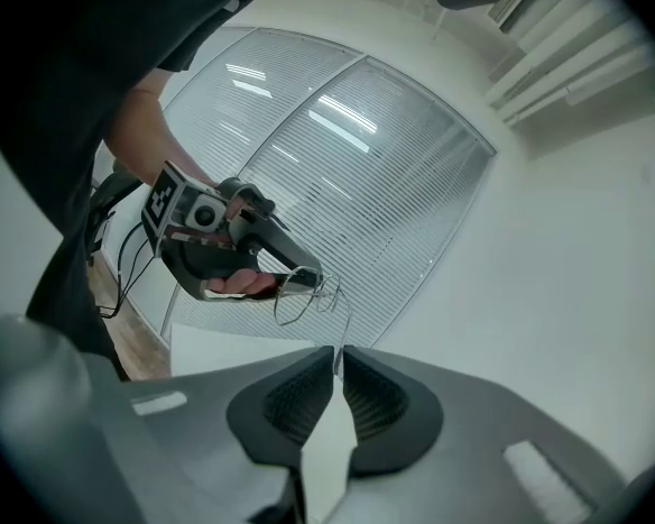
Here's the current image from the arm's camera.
Which has more distance from the camera: the spot at 389,349 or the spot at 294,327?
Farther: the spot at 294,327
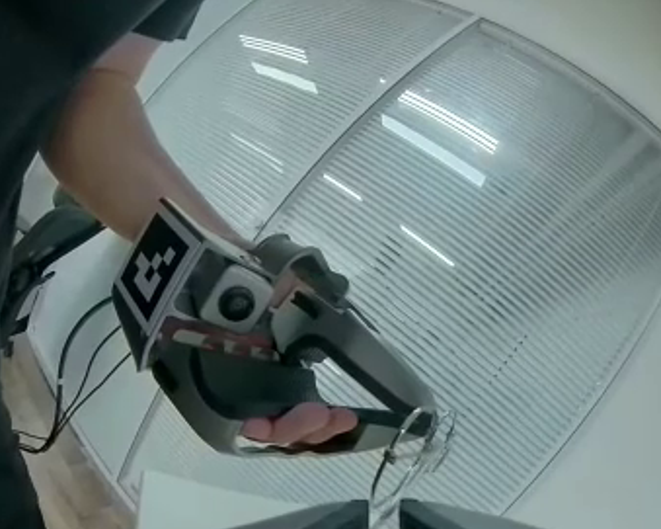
Which has more distance from the camera: the spot at 496,155 or the spot at 480,311?
Farther: the spot at 496,155
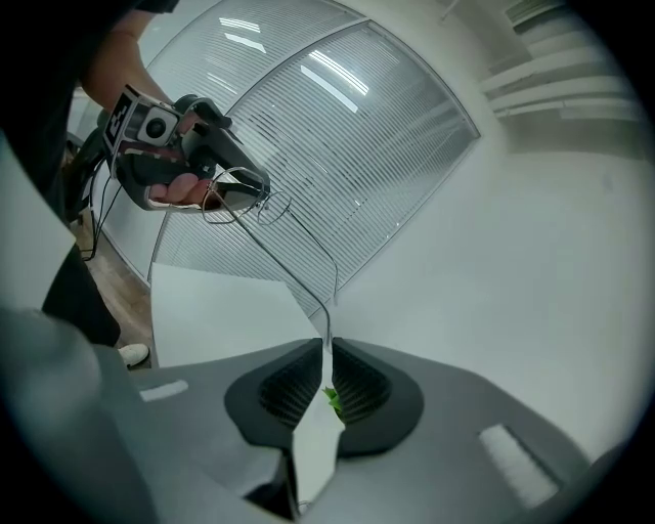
Which has more distance from the camera: the spot at 292,370 or the spot at 317,226?
Farther: the spot at 317,226
